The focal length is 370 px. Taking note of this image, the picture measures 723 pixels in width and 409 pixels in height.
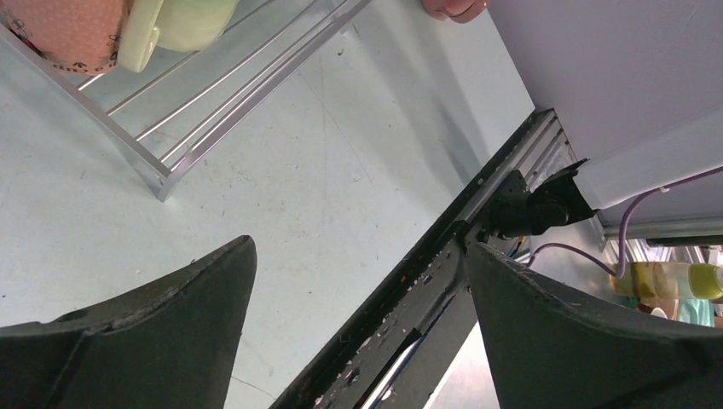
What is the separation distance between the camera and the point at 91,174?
0.952ft

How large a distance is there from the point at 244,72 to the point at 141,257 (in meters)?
0.205

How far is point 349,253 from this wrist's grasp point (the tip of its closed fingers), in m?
0.273

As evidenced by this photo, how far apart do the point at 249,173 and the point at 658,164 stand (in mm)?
429

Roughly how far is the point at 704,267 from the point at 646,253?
0.452 feet

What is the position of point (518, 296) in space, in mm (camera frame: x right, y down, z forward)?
(42, 24, 98)

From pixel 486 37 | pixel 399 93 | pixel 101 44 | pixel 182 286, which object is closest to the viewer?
pixel 182 286

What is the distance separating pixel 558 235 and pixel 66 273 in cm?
71.4

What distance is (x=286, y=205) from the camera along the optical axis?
38.3cm

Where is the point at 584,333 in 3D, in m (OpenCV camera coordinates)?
(0.042, 0.024, 0.069)

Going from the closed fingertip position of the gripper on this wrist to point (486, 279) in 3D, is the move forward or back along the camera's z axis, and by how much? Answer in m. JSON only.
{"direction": "back", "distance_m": 0.026}

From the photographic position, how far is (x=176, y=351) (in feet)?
0.286

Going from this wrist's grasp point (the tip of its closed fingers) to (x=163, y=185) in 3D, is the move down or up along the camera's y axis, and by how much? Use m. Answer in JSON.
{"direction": "up", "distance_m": 0.034}

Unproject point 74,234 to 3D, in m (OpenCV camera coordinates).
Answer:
(-0.222, 0.022, 0.279)

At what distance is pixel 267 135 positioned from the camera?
1.252 ft

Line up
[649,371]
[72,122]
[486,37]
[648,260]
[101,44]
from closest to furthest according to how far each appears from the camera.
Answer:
[649,371] < [101,44] < [72,122] < [486,37] < [648,260]

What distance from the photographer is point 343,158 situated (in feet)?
1.419

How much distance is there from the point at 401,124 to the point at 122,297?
1.445 feet

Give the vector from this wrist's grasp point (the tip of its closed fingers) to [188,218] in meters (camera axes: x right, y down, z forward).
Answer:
(-0.155, -0.007, 0.178)

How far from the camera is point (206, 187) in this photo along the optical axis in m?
0.340

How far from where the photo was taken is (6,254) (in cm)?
25.6

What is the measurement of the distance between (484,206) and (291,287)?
327 mm

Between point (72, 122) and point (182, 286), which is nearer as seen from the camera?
point (182, 286)

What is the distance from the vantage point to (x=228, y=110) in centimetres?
36.1

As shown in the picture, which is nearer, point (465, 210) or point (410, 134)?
point (410, 134)

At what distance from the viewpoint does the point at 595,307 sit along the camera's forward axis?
0.264 ft

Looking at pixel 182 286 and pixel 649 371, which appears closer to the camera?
pixel 649 371
